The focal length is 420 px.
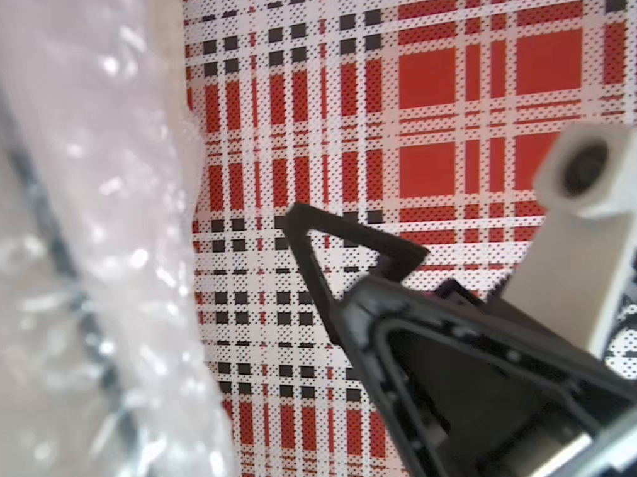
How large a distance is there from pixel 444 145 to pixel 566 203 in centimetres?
46.9

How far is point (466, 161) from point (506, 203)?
0.073 metres

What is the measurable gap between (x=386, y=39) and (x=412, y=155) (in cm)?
15.6

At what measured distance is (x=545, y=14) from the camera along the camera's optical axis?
65.1cm

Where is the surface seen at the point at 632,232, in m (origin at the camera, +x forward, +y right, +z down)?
(0.184, 0.107, 0.000)

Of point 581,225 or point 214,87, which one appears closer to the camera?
point 581,225

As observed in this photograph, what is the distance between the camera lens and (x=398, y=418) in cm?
14.0

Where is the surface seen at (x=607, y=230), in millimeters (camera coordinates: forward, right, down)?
(192, 103, -1)

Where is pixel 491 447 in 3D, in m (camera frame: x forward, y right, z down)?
(0.139, 0.050, 0.059)

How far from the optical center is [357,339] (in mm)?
132

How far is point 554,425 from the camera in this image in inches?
5.37

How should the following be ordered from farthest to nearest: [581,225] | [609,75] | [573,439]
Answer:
[609,75], [581,225], [573,439]

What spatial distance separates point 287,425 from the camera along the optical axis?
66.1 cm

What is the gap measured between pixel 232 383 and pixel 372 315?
1.943ft

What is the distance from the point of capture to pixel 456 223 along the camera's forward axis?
65.3 centimetres

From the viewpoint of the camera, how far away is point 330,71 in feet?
2.178

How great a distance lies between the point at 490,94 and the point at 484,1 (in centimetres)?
11.3

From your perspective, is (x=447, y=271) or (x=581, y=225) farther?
(x=447, y=271)

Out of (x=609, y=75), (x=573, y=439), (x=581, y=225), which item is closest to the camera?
(x=573, y=439)

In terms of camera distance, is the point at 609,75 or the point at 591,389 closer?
the point at 591,389

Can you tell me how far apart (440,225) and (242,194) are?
0.941ft

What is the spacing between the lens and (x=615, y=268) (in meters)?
0.182

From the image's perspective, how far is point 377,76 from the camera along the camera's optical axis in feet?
2.169
